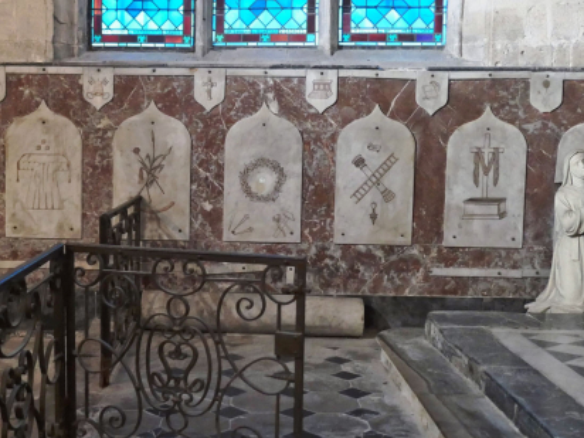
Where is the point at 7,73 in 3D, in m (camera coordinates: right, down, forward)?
(-1.97, -1.01, 5.86)

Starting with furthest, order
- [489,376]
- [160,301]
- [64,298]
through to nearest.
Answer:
[160,301], [489,376], [64,298]

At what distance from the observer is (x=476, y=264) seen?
590 centimetres

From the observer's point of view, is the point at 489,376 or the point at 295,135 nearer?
the point at 489,376

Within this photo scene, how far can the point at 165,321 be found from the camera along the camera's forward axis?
223 inches

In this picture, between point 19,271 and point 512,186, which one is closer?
point 19,271

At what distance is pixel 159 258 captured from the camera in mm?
3285

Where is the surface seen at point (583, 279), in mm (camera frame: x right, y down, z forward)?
(1849, 387, 5408)

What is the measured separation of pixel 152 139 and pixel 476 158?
2.24m

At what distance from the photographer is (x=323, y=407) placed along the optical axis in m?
4.30

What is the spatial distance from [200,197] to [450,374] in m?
2.28

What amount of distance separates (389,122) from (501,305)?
58.6 inches

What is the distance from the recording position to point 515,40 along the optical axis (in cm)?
579

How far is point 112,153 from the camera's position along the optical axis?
5923 millimetres

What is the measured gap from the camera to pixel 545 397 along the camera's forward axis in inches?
146

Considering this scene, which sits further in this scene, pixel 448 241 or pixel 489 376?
pixel 448 241

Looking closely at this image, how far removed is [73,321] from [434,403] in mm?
1743

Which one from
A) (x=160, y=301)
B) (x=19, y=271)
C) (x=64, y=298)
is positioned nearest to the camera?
(x=19, y=271)

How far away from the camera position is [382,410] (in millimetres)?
4287

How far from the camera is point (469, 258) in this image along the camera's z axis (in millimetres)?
5902

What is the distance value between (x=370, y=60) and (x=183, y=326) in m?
3.31

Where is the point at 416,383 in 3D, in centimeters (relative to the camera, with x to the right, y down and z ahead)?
(64, 84, 436)

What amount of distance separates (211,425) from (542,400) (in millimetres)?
1486
